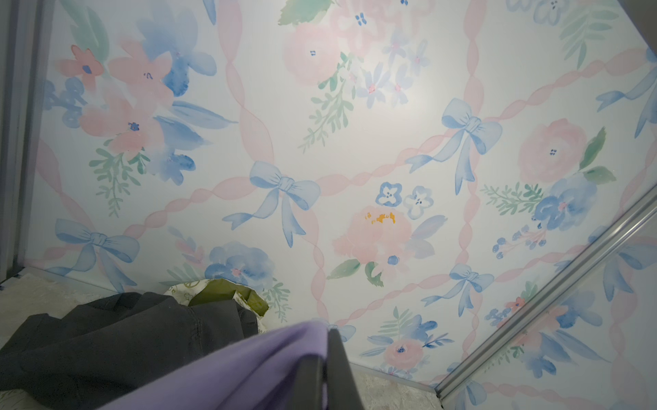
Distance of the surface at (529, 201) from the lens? About 21.8 inches
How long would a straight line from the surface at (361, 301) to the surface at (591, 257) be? About 24.6 inches
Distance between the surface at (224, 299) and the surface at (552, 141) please About 30.8 inches
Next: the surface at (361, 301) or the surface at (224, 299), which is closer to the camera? The surface at (224, 299)
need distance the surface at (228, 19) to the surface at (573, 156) About 29.4 inches
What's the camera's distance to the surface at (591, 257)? About 24.2 inches
